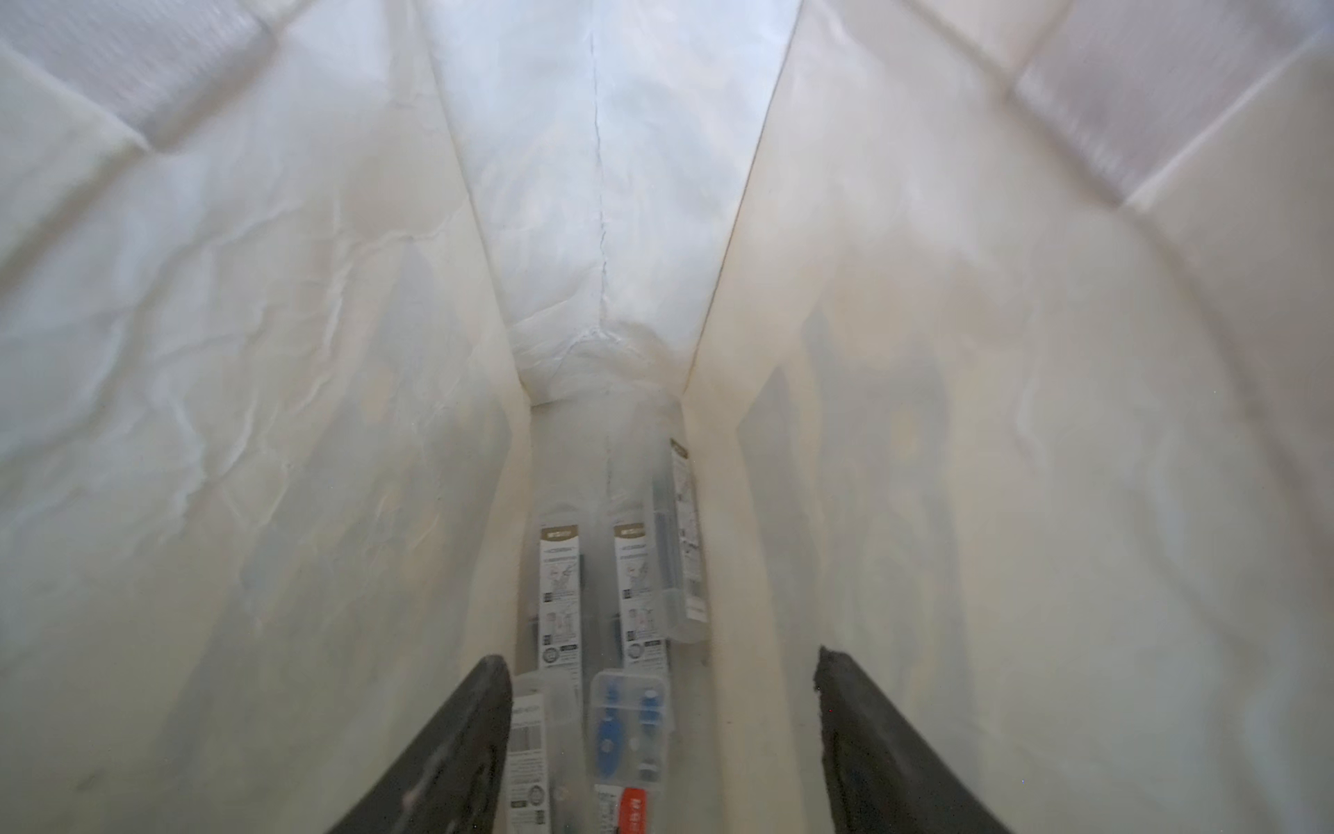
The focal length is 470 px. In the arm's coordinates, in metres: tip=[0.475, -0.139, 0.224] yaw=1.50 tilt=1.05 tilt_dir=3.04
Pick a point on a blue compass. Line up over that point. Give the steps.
Blue compass: at (628, 722)
Where the gripper would land: (642, 720)
Offset right in the picture: about -0.008 m
Offset up in the picture: about -0.001 m
Picture right, in the arm's axes = (cos(yaw), sin(yaw)) = (cos(1.50), sin(1.50)) = (0.071, 0.997)
Picture up, in the arm's axes = (-sin(yaw), cos(yaw)) = (-0.997, 0.071)
Move = offset right * picture right + offset up * picture up = -0.008 * (0.071, 0.997) + (-0.001) * (-0.997, 0.071) = (0.000, -0.008) m
Target = tip + move = (0.475, -0.139) + (0.000, -0.008) = (0.475, -0.147) m
Distance to move = sqrt(0.000^2 + (-0.008)^2) = 0.008 m
Already lined up (within 0.02 m)? 0.008 < 0.02, so yes
